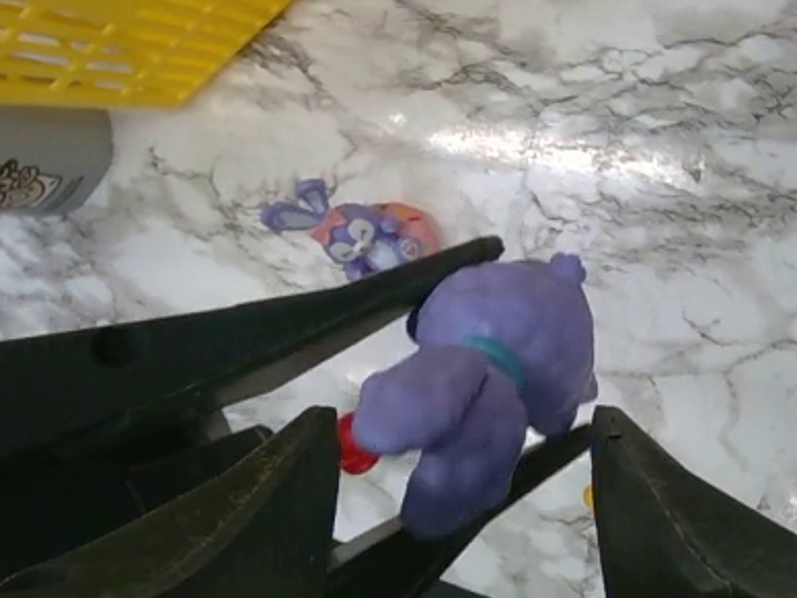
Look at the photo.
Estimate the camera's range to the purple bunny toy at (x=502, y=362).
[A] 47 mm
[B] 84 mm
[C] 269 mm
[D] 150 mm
D
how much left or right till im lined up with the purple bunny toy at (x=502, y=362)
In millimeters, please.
right: 7 mm
